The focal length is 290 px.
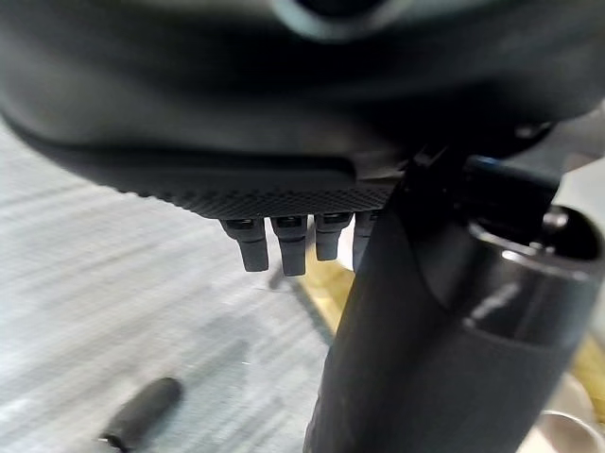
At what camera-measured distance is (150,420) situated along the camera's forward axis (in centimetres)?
50.8

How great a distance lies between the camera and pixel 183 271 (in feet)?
2.028

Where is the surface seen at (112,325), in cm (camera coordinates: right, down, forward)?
(-38.1, 16.5, 54.2)

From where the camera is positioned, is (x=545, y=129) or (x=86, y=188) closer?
(x=545, y=129)

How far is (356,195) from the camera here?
0.080 meters

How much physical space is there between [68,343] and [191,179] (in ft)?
2.084

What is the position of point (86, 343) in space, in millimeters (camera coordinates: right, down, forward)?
(-412, 191, 517)

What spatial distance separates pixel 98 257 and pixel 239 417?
1.391 ft

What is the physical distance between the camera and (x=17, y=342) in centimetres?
48.2

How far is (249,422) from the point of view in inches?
22.37

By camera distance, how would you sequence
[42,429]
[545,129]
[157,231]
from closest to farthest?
1. [545,129]
2. [42,429]
3. [157,231]

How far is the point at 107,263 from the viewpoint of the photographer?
0.577m

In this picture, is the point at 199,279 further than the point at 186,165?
Yes

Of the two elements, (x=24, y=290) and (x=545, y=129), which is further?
(x=24, y=290)

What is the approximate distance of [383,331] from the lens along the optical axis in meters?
0.067

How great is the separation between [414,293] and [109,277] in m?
0.669

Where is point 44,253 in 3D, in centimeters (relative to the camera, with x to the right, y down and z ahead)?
(-51.5, 3.0, 54.6)

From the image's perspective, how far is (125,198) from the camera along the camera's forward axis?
628 mm

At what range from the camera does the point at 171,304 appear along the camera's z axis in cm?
58.9

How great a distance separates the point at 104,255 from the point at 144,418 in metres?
0.318

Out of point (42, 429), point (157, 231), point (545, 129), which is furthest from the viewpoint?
point (157, 231)

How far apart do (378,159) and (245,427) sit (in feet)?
2.135
